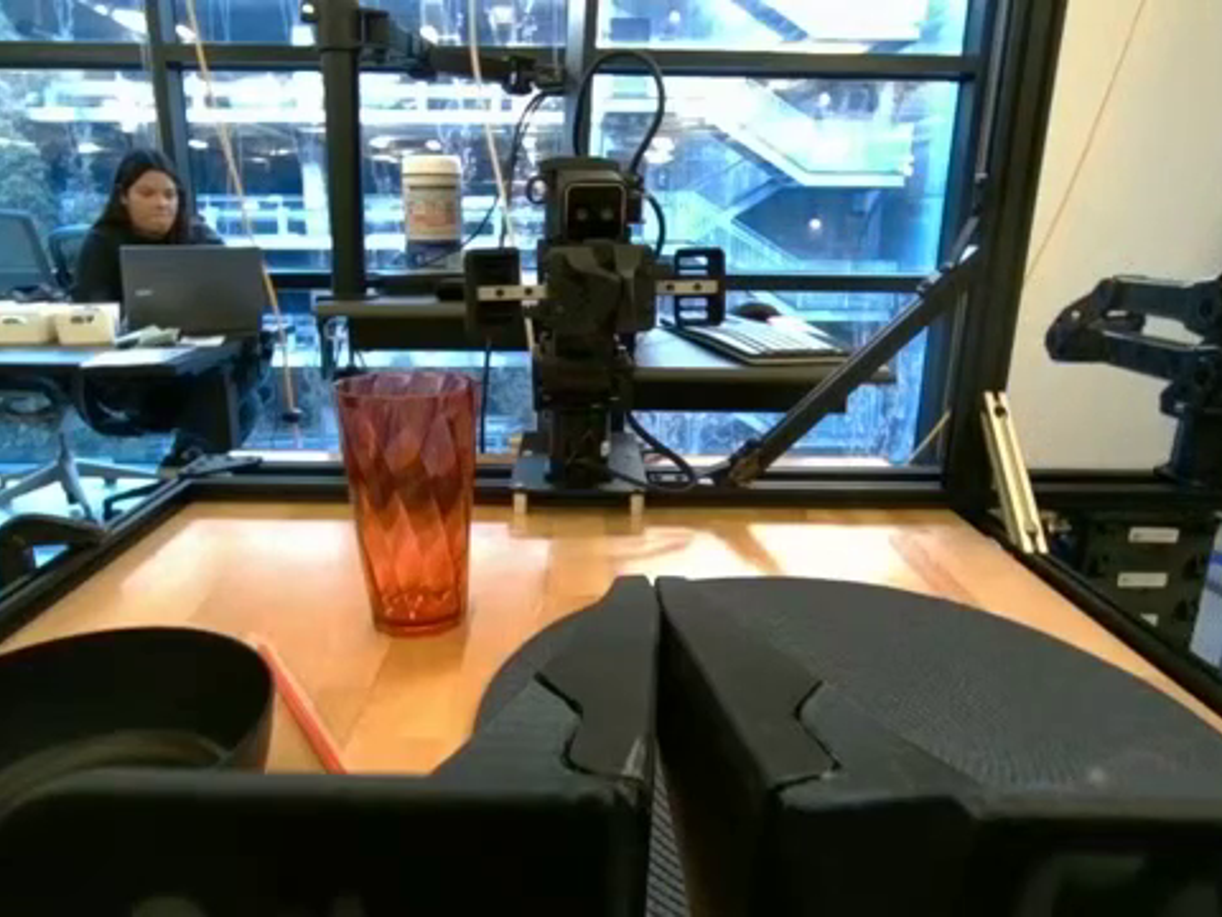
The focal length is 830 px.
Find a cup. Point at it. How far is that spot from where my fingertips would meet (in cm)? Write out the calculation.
Where the fingertips would meet: at (646, 610), depth ≈ 11.0 cm
Cup: at (406, 411), depth ≈ 48.9 cm
Forward = object depth - fingertip depth = 48.9 - 11.0 = 37.9 cm
Right of the fingertips ≈ -10.7 cm
Down from the fingertips ≈ -5.2 cm
Total distance = √(forward² + right² + down²) = √(37.9² + (-10.7)² + (-5.2)²) = 39.7 cm
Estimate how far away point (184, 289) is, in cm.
222.2
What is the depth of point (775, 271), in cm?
339.2
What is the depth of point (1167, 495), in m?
0.764
